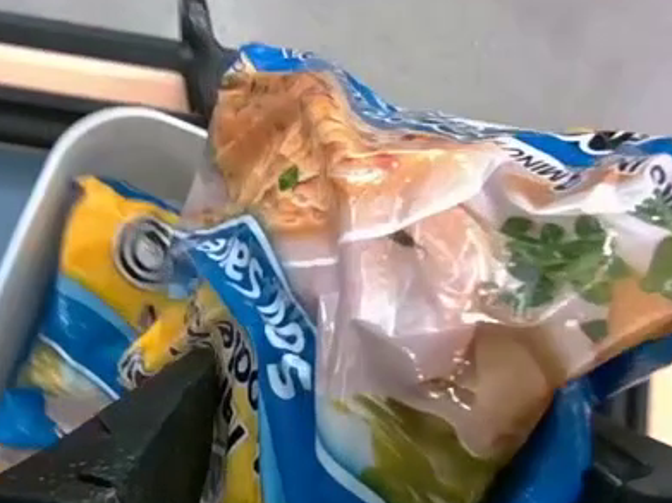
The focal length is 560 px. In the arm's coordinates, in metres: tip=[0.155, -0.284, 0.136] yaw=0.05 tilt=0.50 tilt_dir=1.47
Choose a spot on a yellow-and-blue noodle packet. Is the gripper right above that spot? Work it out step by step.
Yellow-and-blue noodle packet: at (464, 303)
Spot straight below the gripper: (341, 376)
Error right in the picture: about 0.008 m
Error up in the picture: about 0.011 m
Picture right, in the arm's axes = (cos(yaw), sin(yaw)) = (cos(0.05), sin(0.05)) = (0.999, 0.050)
Picture up, in the arm's axes = (-sin(yaw), cos(yaw)) = (-0.050, 0.999)
Move = error right * picture right + error up * picture up = 0.008 * (0.999, 0.050) + 0.011 * (-0.050, 0.999) = (0.007, 0.011) m
New position = tip + move = (0.155, -0.284) + (0.007, 0.011) = (0.162, -0.273) m
Length of the move = sqrt(0.007^2 + 0.011^2) = 0.013 m
Lined up (within 0.02 m)? 0.013 < 0.02, so yes
